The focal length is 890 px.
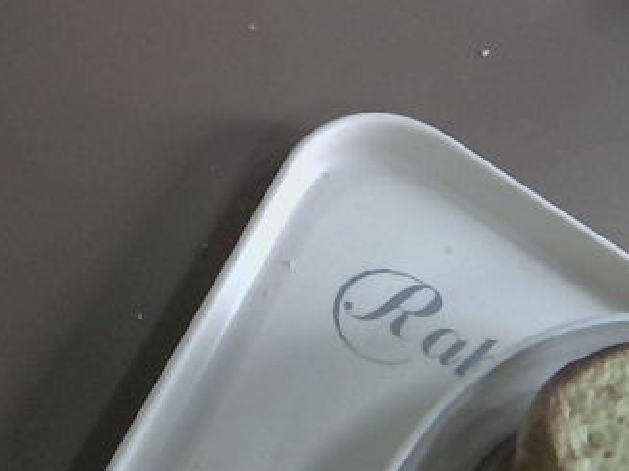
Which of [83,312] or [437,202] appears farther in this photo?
[437,202]

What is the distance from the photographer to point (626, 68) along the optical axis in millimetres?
301

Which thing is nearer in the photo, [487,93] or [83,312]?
[83,312]

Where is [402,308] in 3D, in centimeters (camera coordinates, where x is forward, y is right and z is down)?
(23.4, 2.3, 1.9)

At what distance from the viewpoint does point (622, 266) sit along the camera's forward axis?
0.838 ft

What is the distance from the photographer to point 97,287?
0.209 m

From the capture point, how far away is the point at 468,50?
0.278 meters

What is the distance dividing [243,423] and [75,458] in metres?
0.038

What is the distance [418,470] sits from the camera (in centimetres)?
22.0

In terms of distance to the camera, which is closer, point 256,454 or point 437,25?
point 256,454

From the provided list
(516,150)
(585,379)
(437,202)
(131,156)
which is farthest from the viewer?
(516,150)

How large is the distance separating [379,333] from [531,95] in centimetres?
10.0

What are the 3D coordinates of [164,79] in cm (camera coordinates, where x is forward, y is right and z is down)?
(23.5, -4.0, -4.1)

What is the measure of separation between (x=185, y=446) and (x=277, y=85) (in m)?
0.102

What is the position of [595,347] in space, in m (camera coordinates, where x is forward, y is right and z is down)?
(0.251, 0.077, 0.030)

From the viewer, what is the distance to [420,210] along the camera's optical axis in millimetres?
247

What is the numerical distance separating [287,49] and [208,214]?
0.191ft

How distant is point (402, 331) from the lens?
23.2cm

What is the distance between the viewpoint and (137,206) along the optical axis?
21.9cm

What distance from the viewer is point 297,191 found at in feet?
0.746

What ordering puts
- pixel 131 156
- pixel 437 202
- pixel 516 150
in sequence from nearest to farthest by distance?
pixel 131 156
pixel 437 202
pixel 516 150

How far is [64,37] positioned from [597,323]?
164mm
